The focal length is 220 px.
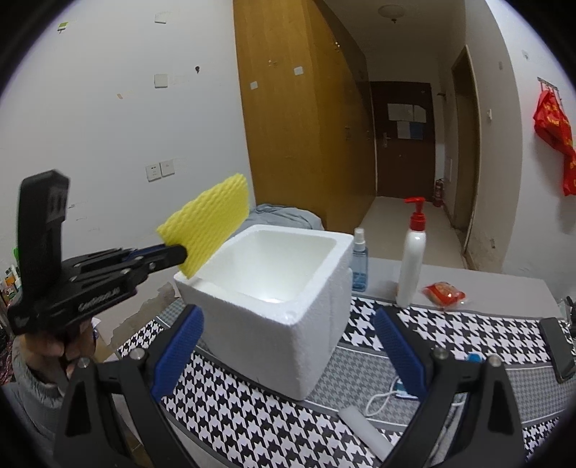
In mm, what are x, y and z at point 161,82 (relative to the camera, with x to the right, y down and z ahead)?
(-705, -896, 817)

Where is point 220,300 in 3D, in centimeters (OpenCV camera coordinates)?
(-6.4, 5.3, 19.9)

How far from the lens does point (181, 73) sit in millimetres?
899

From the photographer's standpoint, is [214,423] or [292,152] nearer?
[214,423]

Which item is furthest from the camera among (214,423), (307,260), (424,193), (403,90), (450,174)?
(424,193)

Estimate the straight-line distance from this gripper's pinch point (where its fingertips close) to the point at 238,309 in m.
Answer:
0.079

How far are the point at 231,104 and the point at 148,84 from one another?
2.182ft

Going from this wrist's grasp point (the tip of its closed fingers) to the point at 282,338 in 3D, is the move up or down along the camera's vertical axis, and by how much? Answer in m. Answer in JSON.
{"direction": "down", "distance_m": 0.043}

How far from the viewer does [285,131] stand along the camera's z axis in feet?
4.446

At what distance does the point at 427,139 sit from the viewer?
108.49 inches

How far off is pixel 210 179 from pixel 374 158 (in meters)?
3.046

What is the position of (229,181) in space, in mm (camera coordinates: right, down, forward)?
(-62, -66, 218)

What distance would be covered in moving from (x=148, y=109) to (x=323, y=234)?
1.164 meters

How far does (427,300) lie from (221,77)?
5.503 ft

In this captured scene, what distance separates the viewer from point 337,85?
1.455 metres

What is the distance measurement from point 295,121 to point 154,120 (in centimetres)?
87.5

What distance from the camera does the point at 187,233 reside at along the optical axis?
7.41 inches

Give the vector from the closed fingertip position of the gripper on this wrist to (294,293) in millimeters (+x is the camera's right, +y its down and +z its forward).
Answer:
(10, 48, 247)

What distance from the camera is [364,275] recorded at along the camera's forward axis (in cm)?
41.8

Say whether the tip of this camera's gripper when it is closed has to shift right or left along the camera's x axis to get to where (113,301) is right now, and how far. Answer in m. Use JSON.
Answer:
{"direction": "left", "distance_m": 0.116}

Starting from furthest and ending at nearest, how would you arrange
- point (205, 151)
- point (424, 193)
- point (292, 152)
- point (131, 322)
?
point (424, 193) > point (292, 152) > point (205, 151) > point (131, 322)

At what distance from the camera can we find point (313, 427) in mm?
200

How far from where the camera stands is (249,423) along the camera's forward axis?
211mm

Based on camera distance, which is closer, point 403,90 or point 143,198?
point 143,198

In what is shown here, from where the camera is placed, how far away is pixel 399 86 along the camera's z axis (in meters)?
2.554

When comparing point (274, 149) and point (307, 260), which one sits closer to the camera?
point (307, 260)

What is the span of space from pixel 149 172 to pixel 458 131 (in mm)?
2974
